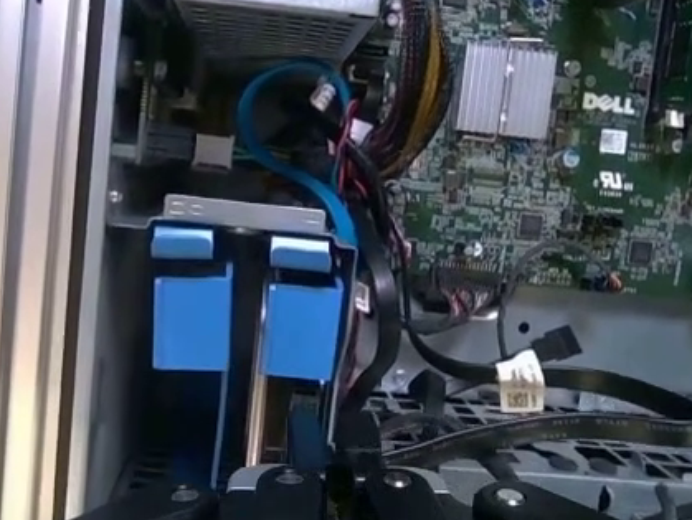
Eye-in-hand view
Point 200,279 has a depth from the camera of 18 cm.
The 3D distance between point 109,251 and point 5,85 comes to 19 cm.
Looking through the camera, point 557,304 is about 35 cm away.
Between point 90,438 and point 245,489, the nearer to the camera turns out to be point 245,489.
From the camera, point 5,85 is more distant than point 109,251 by 14 cm.
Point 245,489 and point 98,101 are 10 cm apart.
